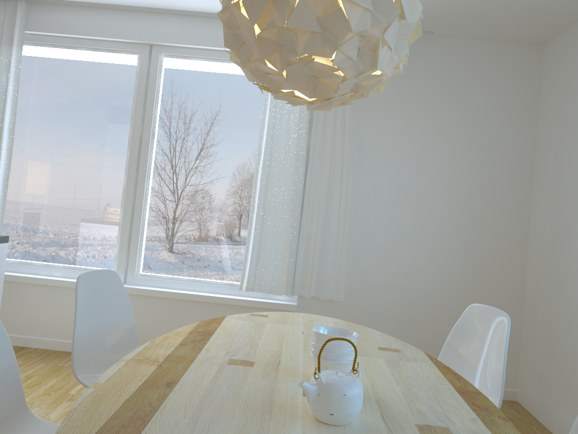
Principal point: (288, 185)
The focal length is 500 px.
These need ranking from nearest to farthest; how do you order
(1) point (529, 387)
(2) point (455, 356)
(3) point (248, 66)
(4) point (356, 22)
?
1. (4) point (356, 22)
2. (3) point (248, 66)
3. (2) point (455, 356)
4. (1) point (529, 387)

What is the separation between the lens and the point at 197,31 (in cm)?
395

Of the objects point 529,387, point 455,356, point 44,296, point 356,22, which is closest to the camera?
point 356,22

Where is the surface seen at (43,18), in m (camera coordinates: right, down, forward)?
(-1.97, -1.33, 3.99)

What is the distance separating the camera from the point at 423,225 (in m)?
3.82

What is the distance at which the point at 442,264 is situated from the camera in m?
3.80

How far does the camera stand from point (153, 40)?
3.95 metres

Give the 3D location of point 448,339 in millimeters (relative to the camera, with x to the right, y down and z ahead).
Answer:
(787, 761, 2465)

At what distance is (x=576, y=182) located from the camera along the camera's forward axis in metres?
3.20

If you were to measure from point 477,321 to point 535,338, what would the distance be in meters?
1.49

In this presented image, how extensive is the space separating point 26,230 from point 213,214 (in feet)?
4.96

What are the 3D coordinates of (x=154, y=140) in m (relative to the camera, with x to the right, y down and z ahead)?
(-1.08, -0.36, 4.01)

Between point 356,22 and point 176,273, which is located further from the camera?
point 176,273

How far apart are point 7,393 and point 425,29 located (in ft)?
11.3

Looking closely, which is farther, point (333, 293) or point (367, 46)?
point (333, 293)

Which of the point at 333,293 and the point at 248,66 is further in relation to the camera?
the point at 333,293

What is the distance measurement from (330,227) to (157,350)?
2177mm

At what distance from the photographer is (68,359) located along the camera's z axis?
12.0 feet

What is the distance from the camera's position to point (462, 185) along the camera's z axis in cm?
382

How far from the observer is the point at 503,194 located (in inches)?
150

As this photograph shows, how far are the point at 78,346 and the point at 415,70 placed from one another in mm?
3022

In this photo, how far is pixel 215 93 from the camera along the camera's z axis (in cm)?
401

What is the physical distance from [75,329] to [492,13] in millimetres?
3144
